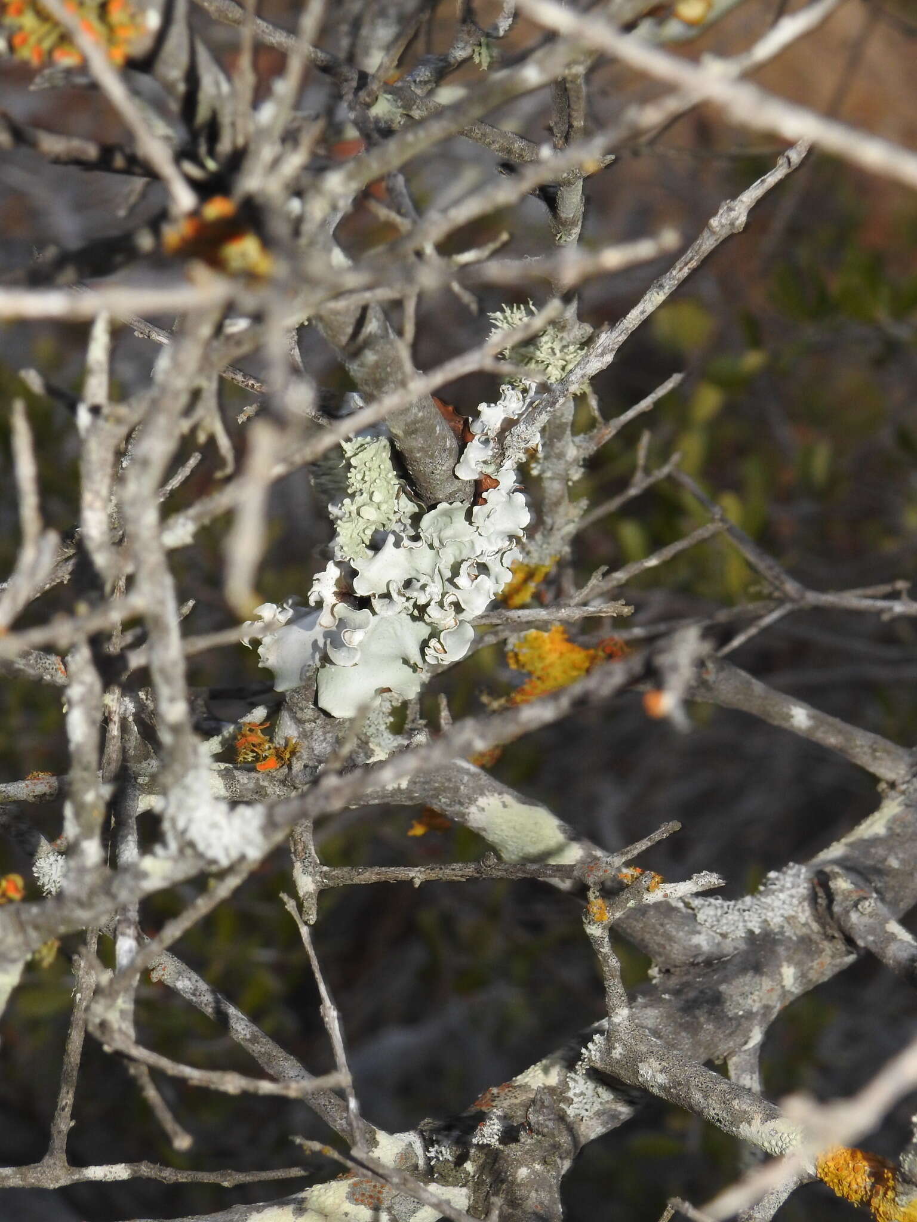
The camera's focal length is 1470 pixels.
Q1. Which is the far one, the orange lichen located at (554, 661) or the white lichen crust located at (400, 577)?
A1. the orange lichen

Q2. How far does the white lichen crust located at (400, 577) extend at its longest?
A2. 75 mm

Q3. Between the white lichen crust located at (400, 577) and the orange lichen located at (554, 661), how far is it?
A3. 63 mm

